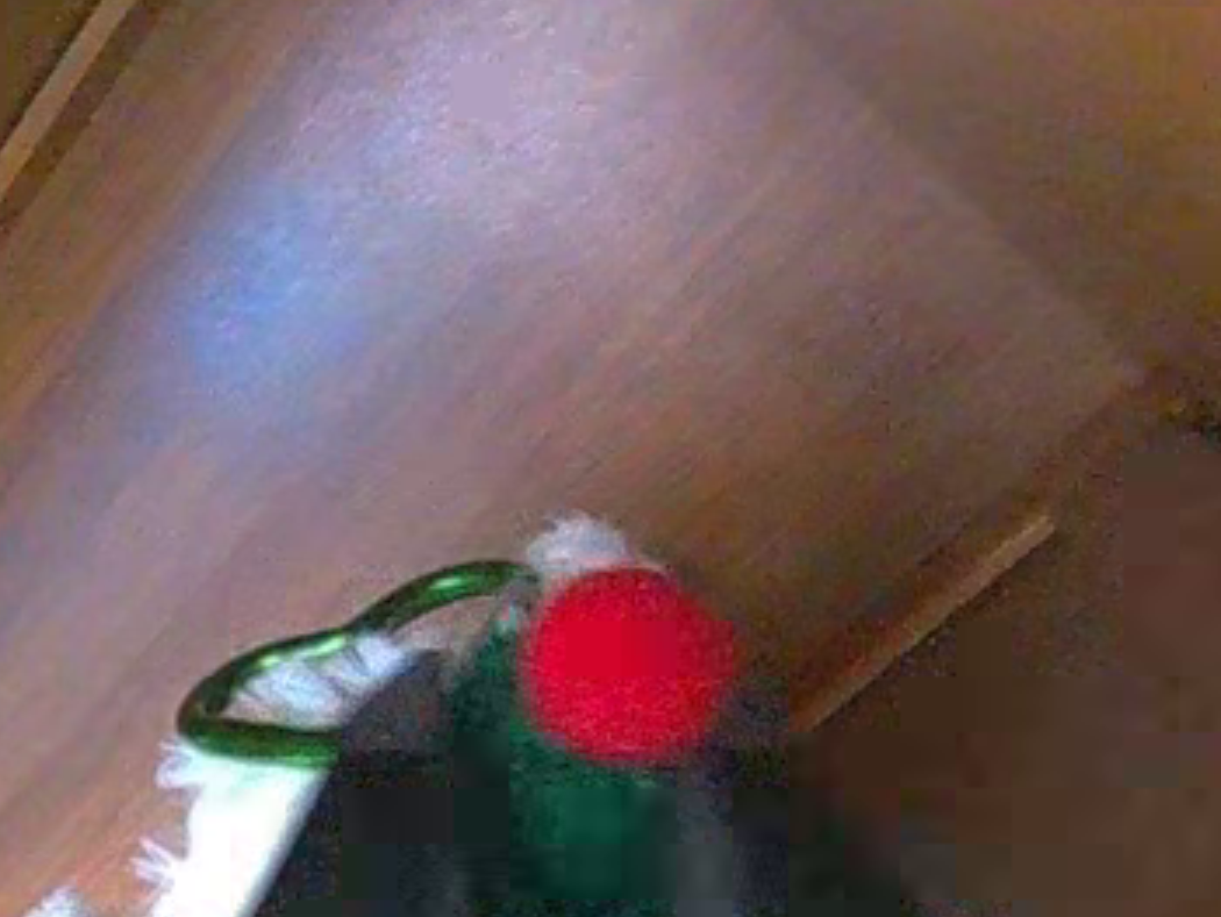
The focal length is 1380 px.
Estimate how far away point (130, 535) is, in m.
0.25
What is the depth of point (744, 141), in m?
0.20
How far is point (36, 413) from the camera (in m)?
0.25
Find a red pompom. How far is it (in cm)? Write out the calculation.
Position in the image: (629, 664)
Opposite edges: (534, 621), (718, 713)
Span in the image = sqrt((718 - 534)^2 + (713 - 621)^2) = 206 px
Physical span: about 1.5 cm
Depth = focal length * physical span / span in the image = 1380 * 1.5 / 206 = 10.0 cm
